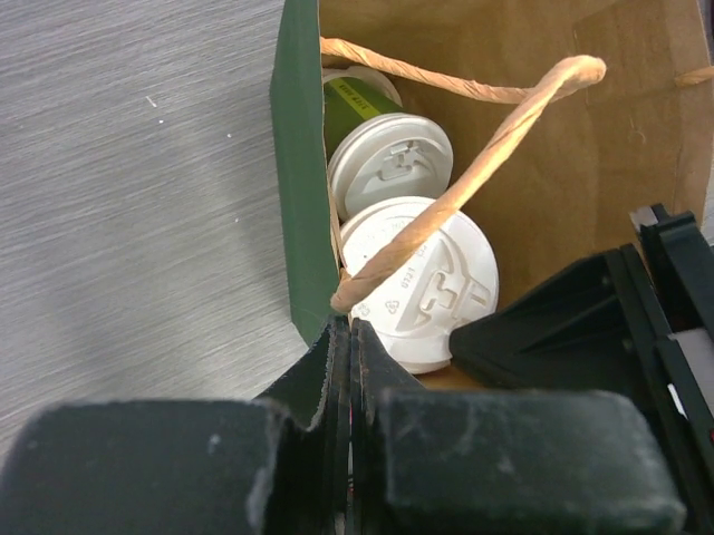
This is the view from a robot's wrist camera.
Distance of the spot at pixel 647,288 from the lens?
about 5.5 in

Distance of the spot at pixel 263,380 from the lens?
about 15.6 in

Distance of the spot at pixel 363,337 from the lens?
about 4.7 in

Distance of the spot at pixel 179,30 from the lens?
about 14.3 in

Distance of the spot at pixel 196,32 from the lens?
about 14.4 in

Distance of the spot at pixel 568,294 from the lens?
about 6.9 in

